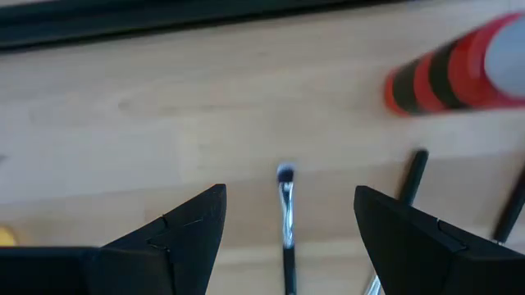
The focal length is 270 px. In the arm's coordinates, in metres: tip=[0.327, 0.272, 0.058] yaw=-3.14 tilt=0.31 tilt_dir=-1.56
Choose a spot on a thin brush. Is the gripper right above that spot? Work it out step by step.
Thin brush: pixel (285, 169)
Where the gripper would land: (281, 176)
Offset right in the image ~ 0.003 m
Offset up in the image ~ 0.005 m
Image right, in the arm's axes = (cos(yaw), sin(yaw)) = (cos(-3.14), sin(-3.14)) = (-1.000, -0.002)
Image up, in the arm's axes = (-sin(yaw), cos(yaw)) = (0.002, -1.000)
Move = offset right * image right + offset up * image up = 0.003 * (-1.000, -0.002) + 0.005 * (0.002, -1.000) = (-0.003, -0.005) m
Goal = tip + move = (0.327, 0.272) + (-0.003, -0.005) = (0.324, 0.267) m
Length of the move = sqrt((-0.003)**2 + (-0.005)**2) = 0.006 m
Lined up (within 0.02 m)? 0.006 < 0.02, so yes
